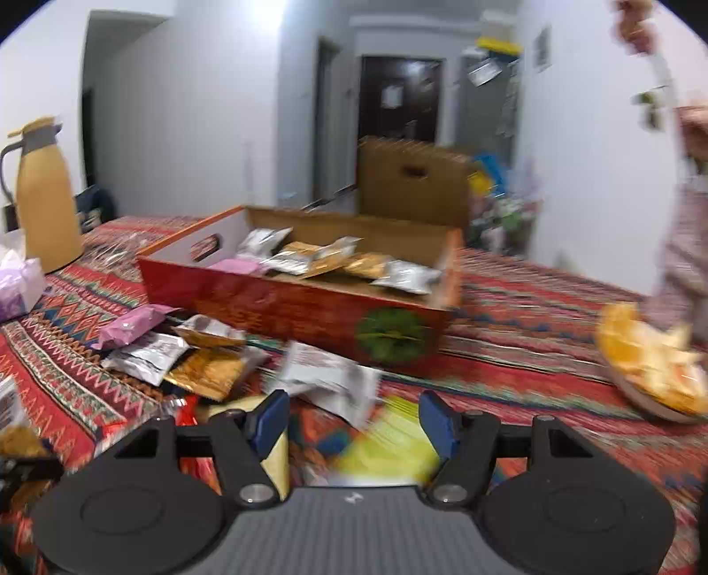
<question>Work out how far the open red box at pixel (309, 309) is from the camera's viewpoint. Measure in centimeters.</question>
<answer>26.1 centimeters</answer>
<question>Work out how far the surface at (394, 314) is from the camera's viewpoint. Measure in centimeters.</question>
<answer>24.0 centimeters</answer>
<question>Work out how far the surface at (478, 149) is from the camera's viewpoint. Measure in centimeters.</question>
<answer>242.3 centimeters</answer>
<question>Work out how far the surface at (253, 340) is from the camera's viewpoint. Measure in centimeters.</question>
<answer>29.8 centimeters</answer>
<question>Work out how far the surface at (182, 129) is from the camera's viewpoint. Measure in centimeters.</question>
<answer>248.1 centimeters</answer>
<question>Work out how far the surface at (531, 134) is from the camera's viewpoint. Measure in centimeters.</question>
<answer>178.5 centimeters</answer>
